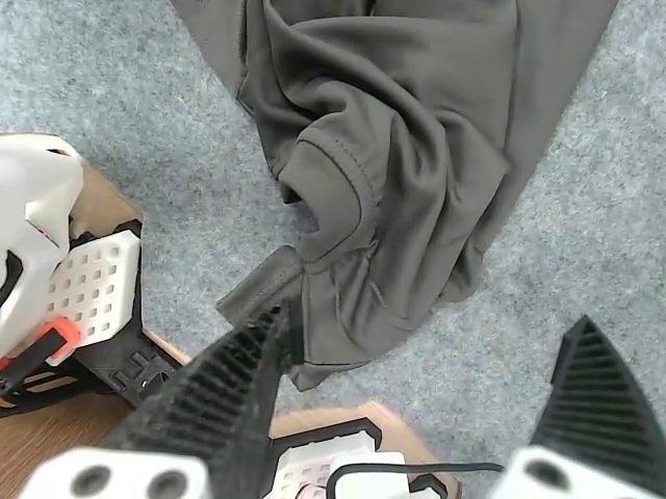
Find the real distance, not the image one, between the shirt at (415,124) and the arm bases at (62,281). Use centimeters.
20.1
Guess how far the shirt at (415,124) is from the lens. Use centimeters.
22.1
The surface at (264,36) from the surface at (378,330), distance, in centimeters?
15.9
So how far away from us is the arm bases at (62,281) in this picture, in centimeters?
25.5
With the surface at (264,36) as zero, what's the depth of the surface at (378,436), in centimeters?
5.3
